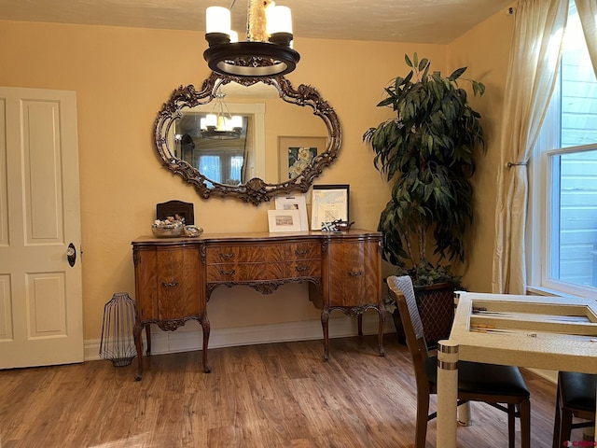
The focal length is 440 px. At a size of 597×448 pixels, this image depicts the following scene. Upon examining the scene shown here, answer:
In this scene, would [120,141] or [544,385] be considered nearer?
[544,385]

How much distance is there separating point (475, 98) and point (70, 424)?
375 centimetres

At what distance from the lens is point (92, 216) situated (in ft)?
11.7

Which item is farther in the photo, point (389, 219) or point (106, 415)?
point (389, 219)

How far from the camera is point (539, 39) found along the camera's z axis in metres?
2.88

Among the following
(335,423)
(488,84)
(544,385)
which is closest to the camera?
(335,423)

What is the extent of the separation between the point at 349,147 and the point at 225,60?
2.18 m

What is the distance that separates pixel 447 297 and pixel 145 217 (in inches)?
101

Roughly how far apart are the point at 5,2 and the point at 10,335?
7.86ft

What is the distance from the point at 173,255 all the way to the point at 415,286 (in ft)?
6.20

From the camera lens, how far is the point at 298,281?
3.42 m

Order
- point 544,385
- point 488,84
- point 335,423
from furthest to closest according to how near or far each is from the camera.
point 488,84
point 544,385
point 335,423

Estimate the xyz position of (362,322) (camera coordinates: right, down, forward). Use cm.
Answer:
(59, 90, 406)

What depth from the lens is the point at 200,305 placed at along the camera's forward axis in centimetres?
324

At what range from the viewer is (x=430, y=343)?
3607mm

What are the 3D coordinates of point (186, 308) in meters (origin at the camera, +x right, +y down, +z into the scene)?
(-0.82, 0.61, 3.21)

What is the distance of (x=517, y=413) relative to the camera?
6.84ft

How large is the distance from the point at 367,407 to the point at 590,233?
177cm

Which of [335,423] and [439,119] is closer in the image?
[335,423]

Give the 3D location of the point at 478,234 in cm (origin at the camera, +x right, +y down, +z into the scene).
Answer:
(153, 9, 377)

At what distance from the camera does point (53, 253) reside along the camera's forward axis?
11.1 feet

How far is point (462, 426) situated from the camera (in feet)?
8.01

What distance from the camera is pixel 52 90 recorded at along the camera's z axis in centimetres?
337
